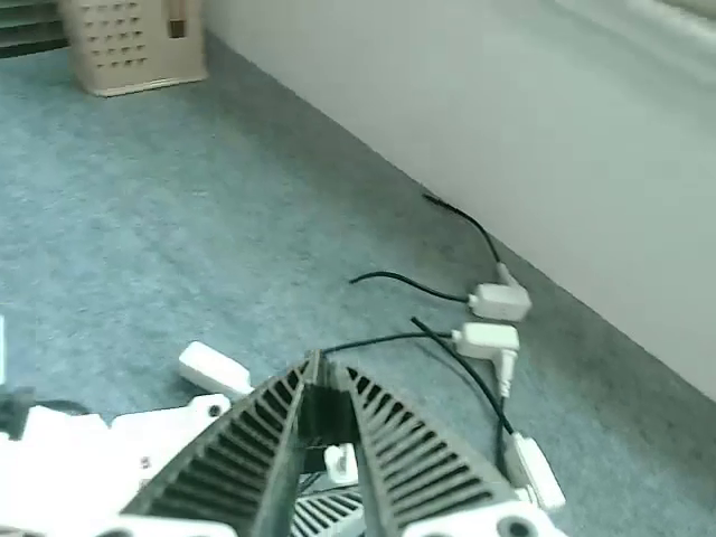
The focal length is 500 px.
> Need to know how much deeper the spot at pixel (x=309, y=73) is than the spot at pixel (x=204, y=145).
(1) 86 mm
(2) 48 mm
(1) 86 mm
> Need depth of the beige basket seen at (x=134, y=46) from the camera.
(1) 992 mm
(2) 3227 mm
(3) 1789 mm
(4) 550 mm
(4) 550 mm
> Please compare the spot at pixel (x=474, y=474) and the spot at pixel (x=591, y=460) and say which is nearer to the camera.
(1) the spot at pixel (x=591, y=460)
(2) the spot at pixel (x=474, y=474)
(2) the spot at pixel (x=474, y=474)
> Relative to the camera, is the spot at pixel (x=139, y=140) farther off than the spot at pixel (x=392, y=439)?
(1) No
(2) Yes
(2) Yes
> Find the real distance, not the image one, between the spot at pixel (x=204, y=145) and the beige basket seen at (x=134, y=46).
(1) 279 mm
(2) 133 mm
(2) 133 mm
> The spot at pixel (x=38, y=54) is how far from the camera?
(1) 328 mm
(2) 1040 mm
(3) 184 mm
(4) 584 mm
(4) 584 mm
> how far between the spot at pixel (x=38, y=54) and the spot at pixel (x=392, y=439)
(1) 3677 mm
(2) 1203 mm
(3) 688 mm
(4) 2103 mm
(3) 688 mm
